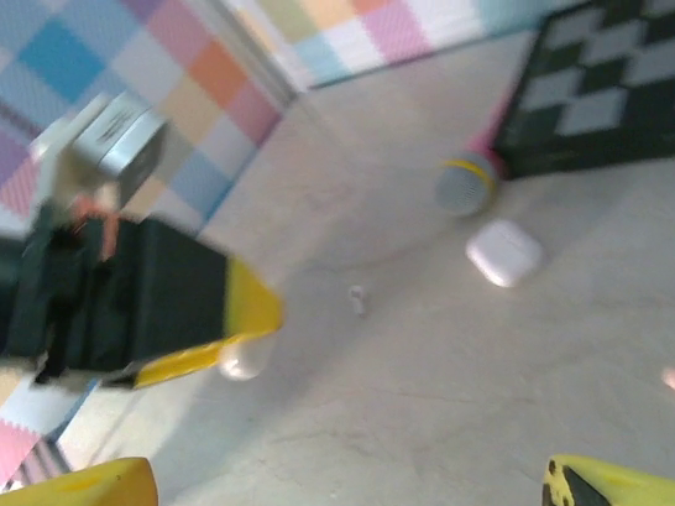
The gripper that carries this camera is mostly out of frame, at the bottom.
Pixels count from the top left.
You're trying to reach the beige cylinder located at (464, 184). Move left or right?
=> Right.
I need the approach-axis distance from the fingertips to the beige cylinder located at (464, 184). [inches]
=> 13.7 in.
